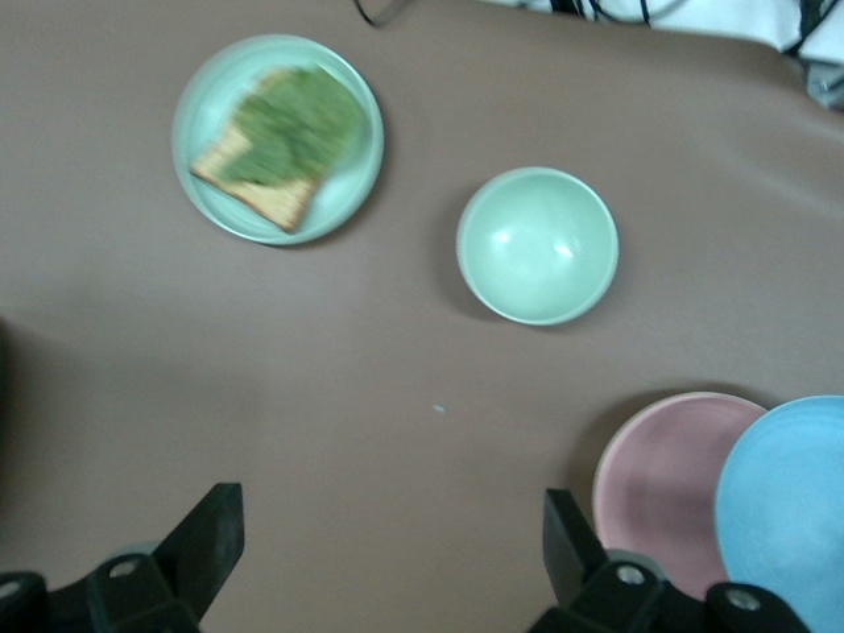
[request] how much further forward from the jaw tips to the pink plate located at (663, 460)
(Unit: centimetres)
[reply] 29.8 cm more.
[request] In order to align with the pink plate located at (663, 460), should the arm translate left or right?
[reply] Right.
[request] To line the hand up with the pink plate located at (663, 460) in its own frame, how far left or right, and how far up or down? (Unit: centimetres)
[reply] Go 22.9 cm to the right and 9.2 cm down.
